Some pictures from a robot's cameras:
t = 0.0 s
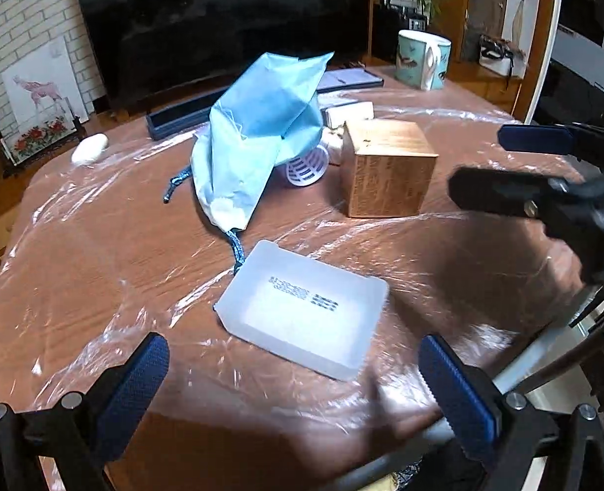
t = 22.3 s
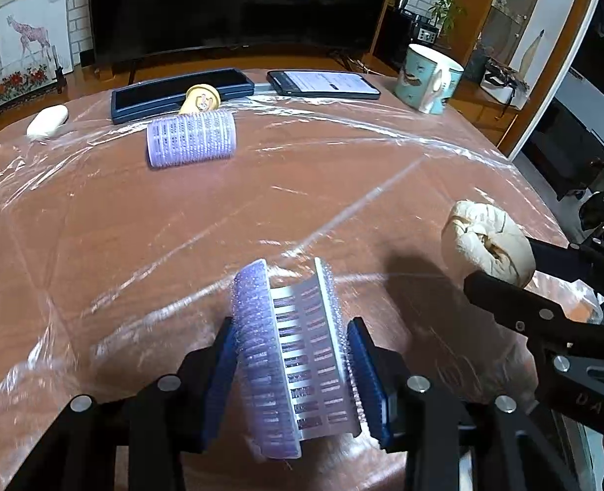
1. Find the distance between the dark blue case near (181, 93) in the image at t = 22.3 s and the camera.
That's 26.6 cm.
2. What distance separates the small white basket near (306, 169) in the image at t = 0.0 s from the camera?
Looks like 23.5 cm.
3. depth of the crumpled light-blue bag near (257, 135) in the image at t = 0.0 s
That's 18.5 cm.
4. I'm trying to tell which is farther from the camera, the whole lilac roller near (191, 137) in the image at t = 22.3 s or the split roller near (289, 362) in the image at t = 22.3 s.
The whole lilac roller is the more distant one.
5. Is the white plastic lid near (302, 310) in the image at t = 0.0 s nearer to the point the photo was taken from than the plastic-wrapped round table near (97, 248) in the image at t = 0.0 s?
Yes
